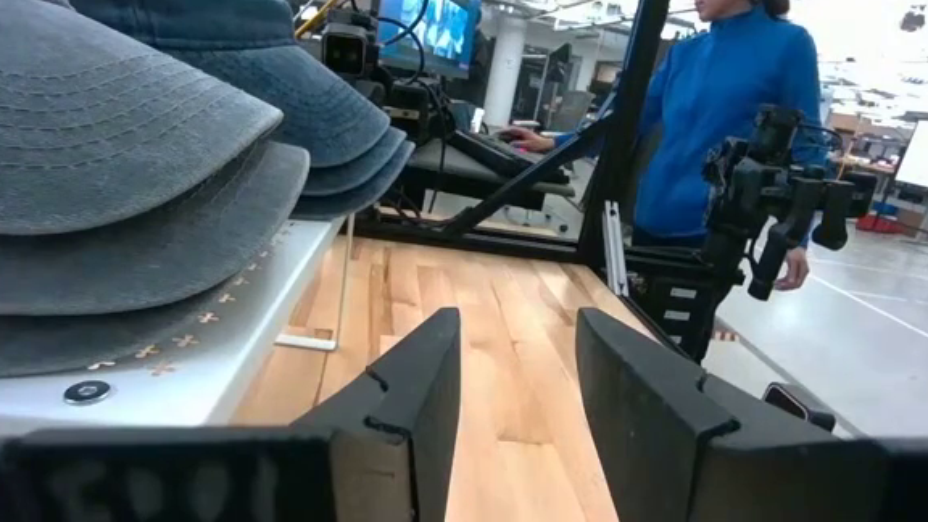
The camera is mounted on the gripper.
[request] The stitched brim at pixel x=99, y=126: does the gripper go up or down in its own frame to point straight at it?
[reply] Up
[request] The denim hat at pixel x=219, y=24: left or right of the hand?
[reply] Left
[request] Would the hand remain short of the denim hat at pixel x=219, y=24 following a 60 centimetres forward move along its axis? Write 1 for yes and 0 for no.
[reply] 0
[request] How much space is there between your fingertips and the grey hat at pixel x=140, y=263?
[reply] 12.0 centimetres
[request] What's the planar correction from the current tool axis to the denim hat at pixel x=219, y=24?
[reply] 16.3 centimetres to the left; 6.9 centimetres up
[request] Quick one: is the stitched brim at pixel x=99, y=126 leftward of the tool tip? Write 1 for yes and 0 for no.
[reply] 1
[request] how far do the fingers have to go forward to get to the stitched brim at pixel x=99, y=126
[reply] 6.0 centimetres
